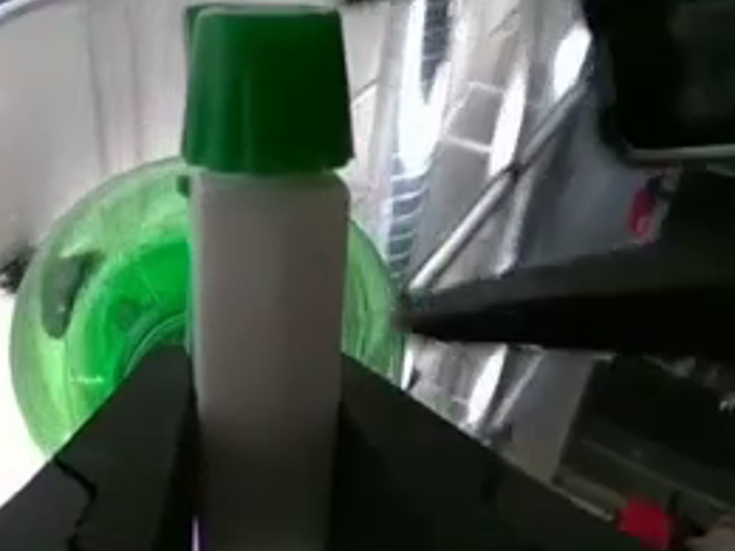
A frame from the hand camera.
Depth of the green nozzle at [264, 91] from the viewer in metres? Answer in JSON.
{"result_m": 0.082}
Give me the depth of the spot at pixel [694, 105]. (in metres) Answer in JSON.
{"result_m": 0.228}
0.2 meters — is the spot at pixel [244, 131] closer than that to the camera? Answer in JSON.
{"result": true}
